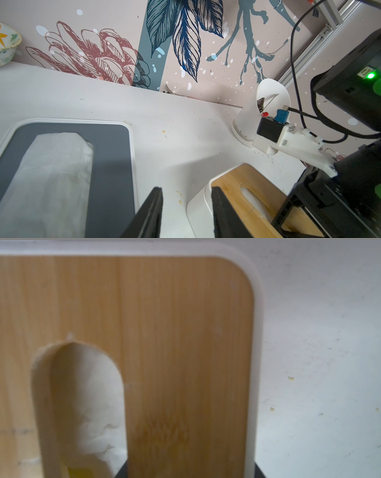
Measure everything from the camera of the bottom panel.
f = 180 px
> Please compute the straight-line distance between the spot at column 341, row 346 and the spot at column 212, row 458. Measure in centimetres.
14.8 cm
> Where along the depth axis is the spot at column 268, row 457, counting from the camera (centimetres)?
20.0 cm
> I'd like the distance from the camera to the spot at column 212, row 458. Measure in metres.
0.063 m
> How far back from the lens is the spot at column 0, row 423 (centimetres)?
6.6 cm
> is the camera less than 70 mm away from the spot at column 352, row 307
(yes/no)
no
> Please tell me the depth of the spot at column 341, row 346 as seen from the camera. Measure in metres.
0.148 m
